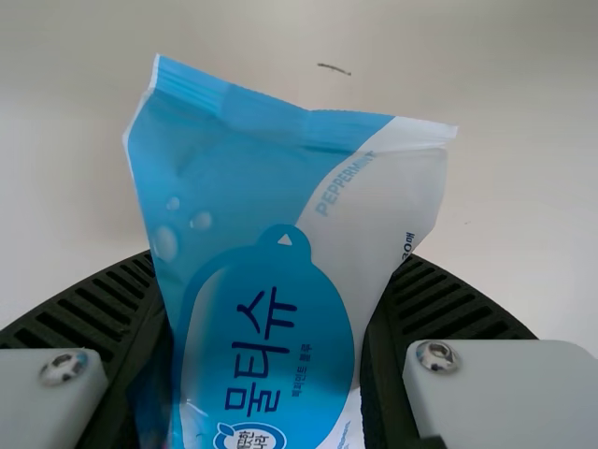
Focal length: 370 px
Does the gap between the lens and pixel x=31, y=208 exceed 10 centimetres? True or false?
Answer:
true
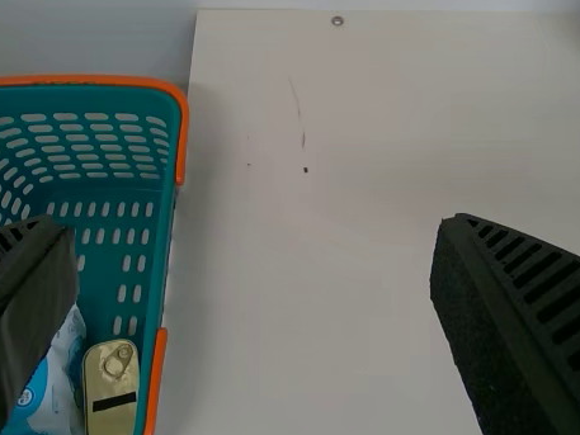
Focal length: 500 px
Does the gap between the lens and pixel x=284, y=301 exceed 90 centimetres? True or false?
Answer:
false
